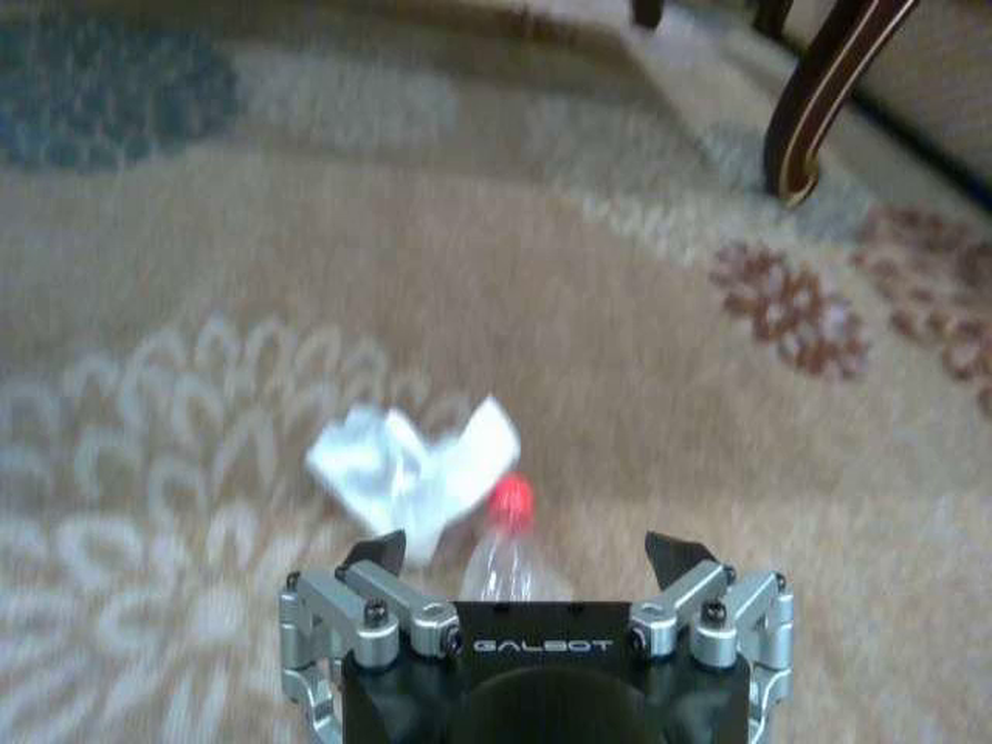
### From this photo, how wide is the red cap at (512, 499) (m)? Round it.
0.03 meters

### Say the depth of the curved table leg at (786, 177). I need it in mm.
806 millimeters

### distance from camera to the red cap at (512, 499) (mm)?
343 millimeters

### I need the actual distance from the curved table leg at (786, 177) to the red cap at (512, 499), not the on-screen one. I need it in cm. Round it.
72 centimeters

